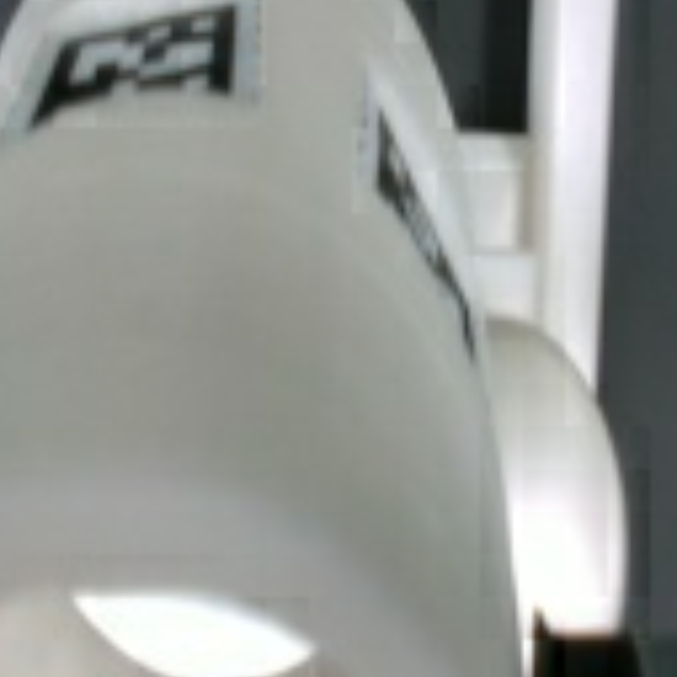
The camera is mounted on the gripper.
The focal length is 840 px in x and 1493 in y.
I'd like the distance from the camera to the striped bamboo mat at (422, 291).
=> This image doesn't seem to have a striped bamboo mat in it.
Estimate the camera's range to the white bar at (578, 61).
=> Its depth is about 27.7 centimetres.
